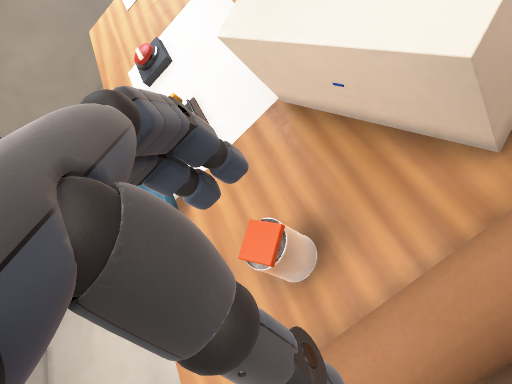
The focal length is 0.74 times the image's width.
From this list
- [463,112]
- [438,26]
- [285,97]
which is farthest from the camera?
[285,97]

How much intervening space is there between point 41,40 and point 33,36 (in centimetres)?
5.2

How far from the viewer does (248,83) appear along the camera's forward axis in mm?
766

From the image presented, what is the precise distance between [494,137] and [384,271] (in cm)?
19.4

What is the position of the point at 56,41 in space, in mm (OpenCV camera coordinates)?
(-1426, -1076, 2741)

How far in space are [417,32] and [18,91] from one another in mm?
3225

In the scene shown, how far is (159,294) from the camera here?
0.073 m

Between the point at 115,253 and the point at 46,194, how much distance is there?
0.049 feet

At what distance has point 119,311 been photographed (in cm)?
7.1

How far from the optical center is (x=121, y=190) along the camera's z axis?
75 mm

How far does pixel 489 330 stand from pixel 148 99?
1.065 ft

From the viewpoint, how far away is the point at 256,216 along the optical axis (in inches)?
24.64

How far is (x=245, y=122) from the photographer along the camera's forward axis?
0.728 meters

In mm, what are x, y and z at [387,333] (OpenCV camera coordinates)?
(120, 129, 351)

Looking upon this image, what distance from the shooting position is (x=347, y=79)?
467 mm

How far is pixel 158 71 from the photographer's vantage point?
989mm

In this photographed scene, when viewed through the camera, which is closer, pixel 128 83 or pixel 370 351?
pixel 370 351

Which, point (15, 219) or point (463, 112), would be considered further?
point (463, 112)

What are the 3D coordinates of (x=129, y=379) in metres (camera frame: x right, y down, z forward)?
(-0.564, 0.835, 1.709)

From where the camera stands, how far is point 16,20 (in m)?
2.563

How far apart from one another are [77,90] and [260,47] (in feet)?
9.697

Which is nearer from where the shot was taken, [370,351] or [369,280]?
[370,351]

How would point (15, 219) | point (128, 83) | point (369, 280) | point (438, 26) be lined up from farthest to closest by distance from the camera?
point (128, 83), point (369, 280), point (438, 26), point (15, 219)
